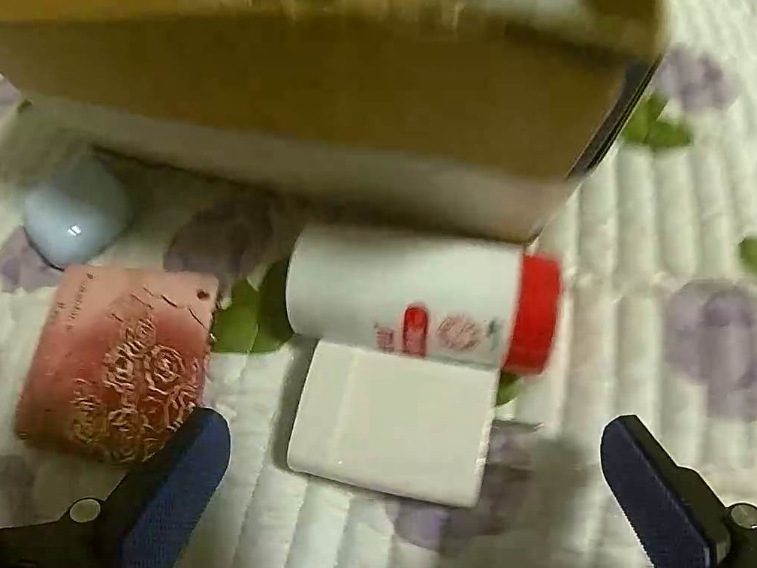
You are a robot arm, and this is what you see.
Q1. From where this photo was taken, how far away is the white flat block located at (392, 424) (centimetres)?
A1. About 12.1 cm

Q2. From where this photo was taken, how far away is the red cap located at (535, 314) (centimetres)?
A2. About 11.8 cm

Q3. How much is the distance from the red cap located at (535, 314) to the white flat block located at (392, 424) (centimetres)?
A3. About 4.8 cm

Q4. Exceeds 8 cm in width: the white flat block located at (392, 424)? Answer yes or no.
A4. No

